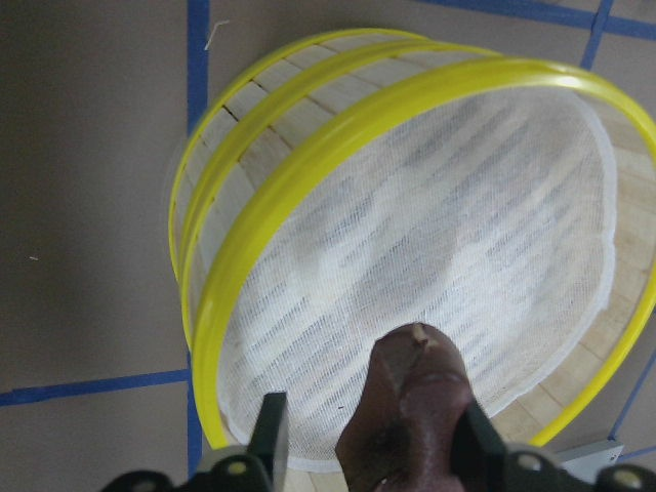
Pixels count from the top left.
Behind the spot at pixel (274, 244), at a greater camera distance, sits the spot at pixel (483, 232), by four centimetres.
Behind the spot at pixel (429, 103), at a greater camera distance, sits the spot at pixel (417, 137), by four centimetres.
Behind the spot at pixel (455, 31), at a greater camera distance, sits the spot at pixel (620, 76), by six centimetres.
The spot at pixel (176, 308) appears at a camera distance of twenty-nine centimetres.
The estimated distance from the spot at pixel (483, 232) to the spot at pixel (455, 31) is twelve centimetres.
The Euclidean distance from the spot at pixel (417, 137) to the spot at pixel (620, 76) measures twenty-three centimetres.
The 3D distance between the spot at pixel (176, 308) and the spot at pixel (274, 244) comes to thirteen centimetres.
